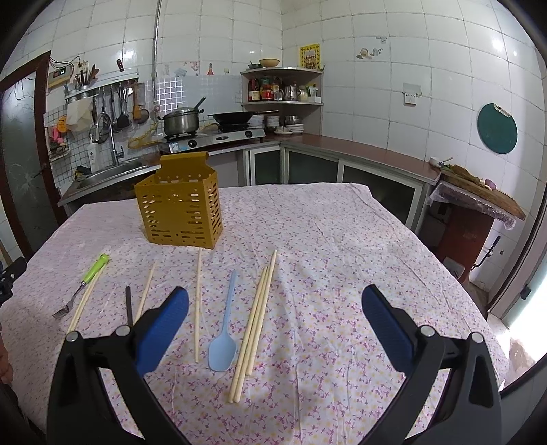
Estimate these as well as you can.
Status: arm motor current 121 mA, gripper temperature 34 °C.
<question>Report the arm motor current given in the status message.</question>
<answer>The arm motor current is 121 mA.</answer>
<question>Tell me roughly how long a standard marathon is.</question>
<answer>A standard marathon is about 42.2 kilometres long.</answer>
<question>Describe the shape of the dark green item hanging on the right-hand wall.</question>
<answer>Round</answer>
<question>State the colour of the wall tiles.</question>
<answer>White</answer>
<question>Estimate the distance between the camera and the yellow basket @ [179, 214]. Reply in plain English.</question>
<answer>I'd say 14.1 inches.</answer>
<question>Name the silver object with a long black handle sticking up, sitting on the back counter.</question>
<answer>It is a cooking pot.</answer>
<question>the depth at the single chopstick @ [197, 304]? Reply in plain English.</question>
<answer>The camera is 10.7 inches from the single chopstick @ [197, 304].</answer>
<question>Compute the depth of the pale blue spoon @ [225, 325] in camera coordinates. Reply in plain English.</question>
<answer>Depth: 9.7 inches.</answer>
